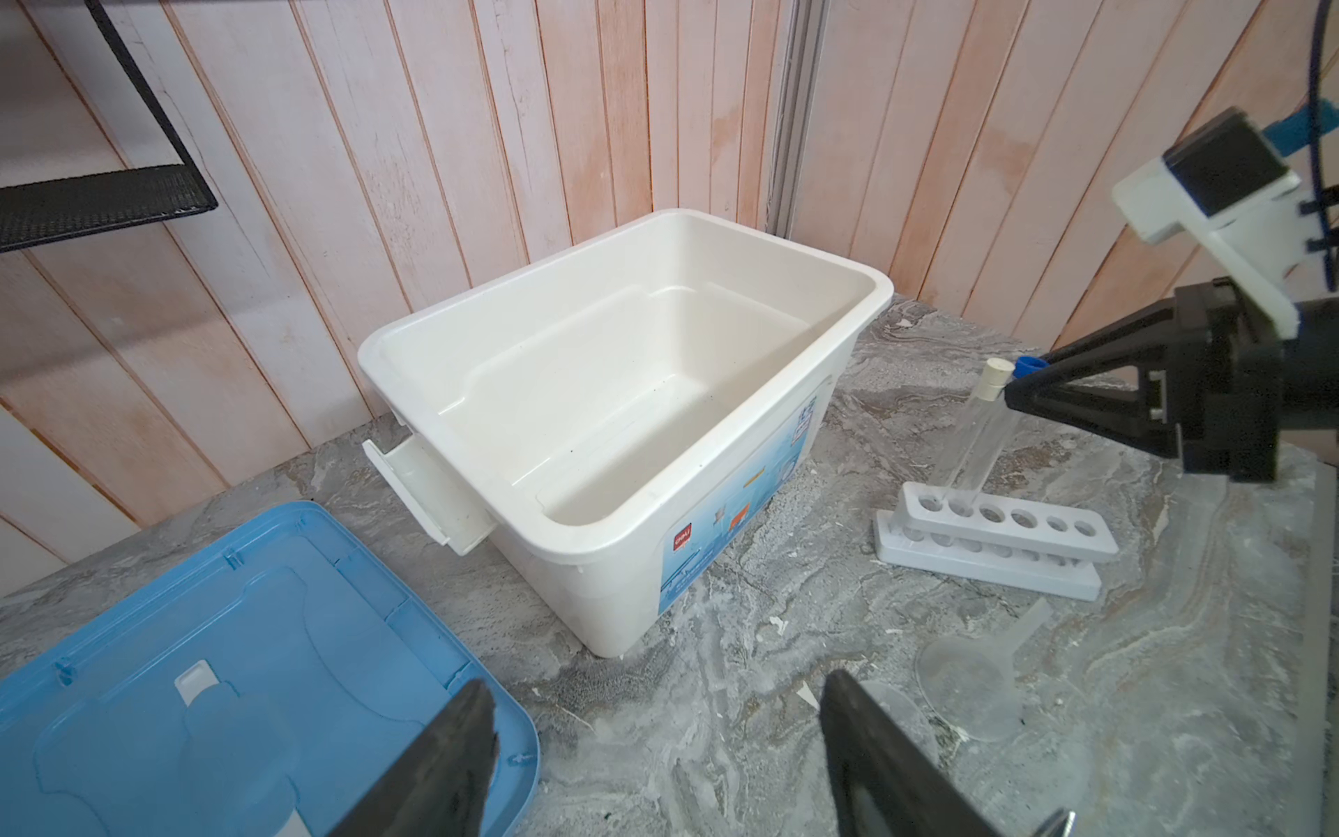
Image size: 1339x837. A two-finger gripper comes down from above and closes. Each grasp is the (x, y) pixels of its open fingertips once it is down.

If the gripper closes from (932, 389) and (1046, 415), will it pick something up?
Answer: Yes

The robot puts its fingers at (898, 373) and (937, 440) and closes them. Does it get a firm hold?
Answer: No

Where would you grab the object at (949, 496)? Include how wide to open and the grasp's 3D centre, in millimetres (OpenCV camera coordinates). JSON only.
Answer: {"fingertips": [[954, 377], [1044, 435]], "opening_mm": 63, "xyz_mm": [226, -17, 310]}

